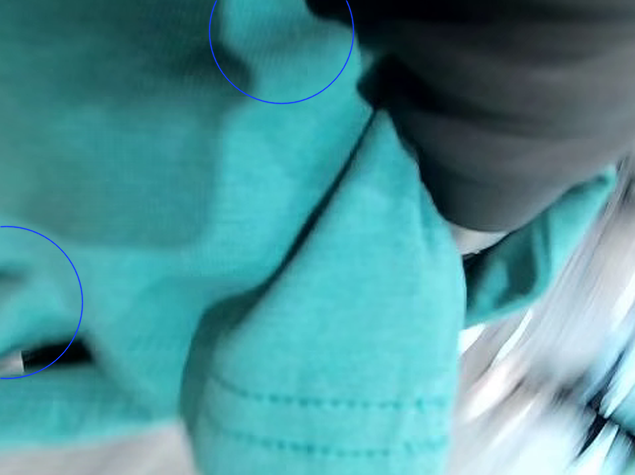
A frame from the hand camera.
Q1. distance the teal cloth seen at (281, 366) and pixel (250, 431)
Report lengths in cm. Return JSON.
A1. {"result_cm": 1.4}

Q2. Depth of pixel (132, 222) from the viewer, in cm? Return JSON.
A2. {"result_cm": 7.3}

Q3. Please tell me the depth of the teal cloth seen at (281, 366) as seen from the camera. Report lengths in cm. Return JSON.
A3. {"result_cm": 7.3}

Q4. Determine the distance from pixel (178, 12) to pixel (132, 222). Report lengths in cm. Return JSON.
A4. {"result_cm": 3.6}

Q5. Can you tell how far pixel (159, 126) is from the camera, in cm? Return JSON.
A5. {"result_cm": 7.0}

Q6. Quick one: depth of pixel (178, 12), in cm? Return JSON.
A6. {"result_cm": 6.8}

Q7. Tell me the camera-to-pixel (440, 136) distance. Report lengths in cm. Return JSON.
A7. {"result_cm": 7.5}

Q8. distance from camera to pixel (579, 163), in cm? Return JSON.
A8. {"result_cm": 7.7}

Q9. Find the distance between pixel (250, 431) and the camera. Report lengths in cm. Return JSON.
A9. {"result_cm": 7.4}

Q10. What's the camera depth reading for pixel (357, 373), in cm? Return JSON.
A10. {"result_cm": 7.4}

